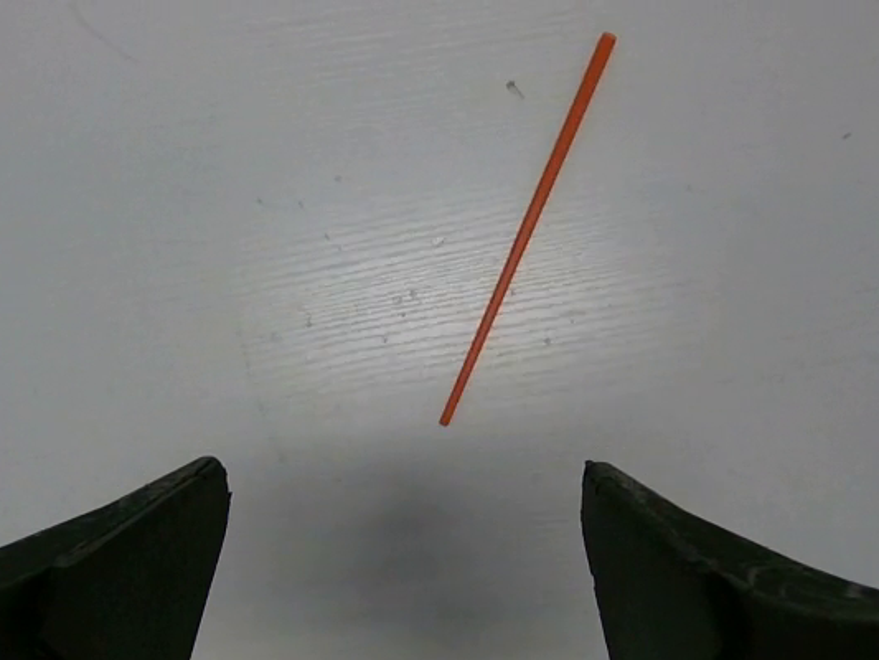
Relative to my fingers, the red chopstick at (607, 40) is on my right.
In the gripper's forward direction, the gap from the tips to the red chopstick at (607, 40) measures 226 mm.
